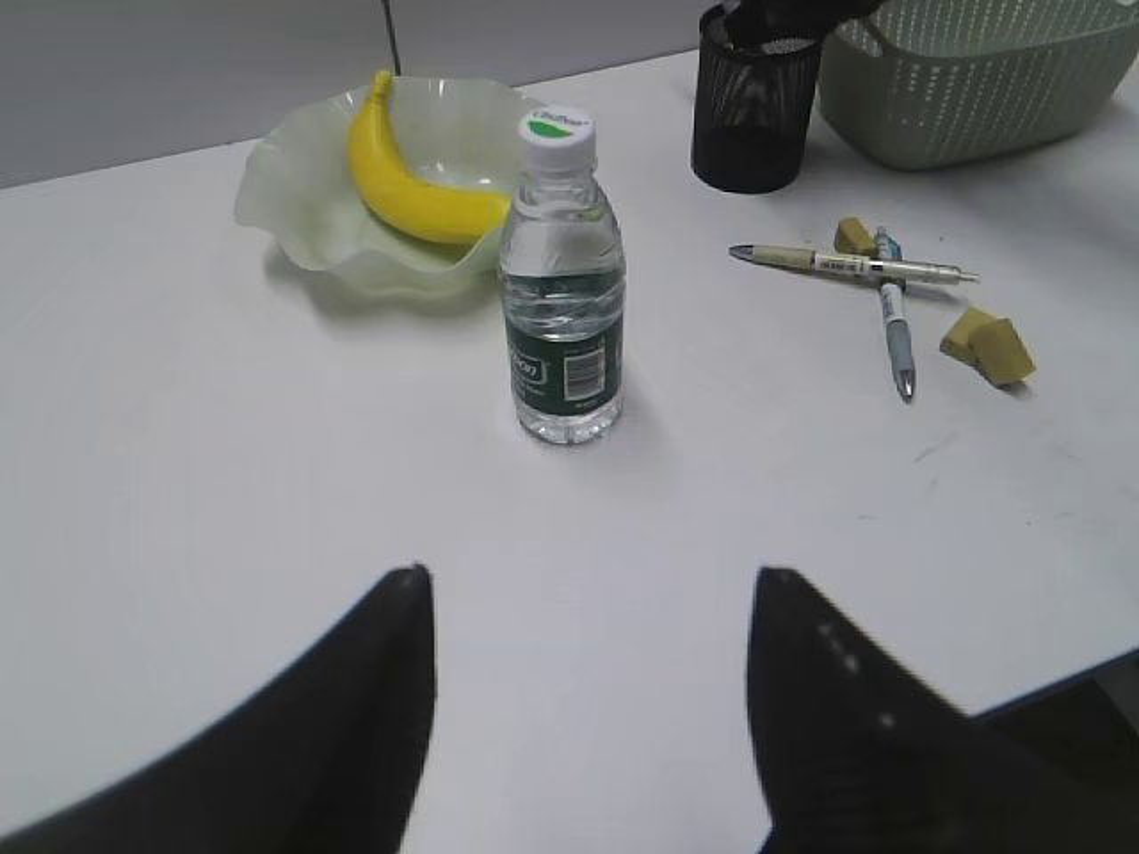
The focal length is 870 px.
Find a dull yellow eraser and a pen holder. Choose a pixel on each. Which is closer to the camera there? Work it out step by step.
Dull yellow eraser: pixel (993, 342), depth ~ 46.0 cm
Pen holder: pixel (757, 88), depth ~ 54.9 cm
Compare the depths: 46.0 < 54.9
Closer: dull yellow eraser
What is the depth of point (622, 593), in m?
0.392
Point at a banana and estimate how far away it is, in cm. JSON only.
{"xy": [440, 214], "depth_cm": 53.7}
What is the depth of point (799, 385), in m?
0.476
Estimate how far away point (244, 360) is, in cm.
50.5
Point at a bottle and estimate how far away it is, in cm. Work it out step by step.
Location: (563, 257)
Edge pixels: (500, 275), (623, 275)
Apparent span = 623 - 500 = 123 px
Real span ~ 5.5 cm
Distance from the camera = focal length * real span / apparent span = 870 * 5.5 / 123 = 38.9 cm
